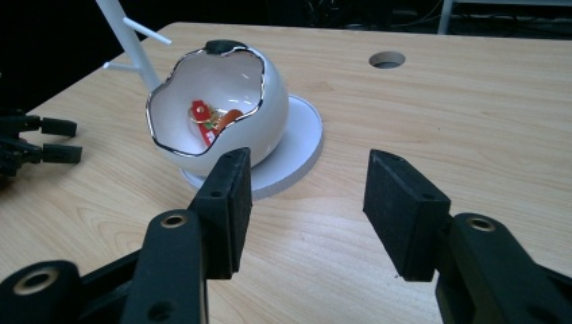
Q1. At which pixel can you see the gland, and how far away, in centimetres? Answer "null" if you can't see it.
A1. null

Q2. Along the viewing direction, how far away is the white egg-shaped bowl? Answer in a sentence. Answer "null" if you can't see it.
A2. I'd estimate 33 cm.

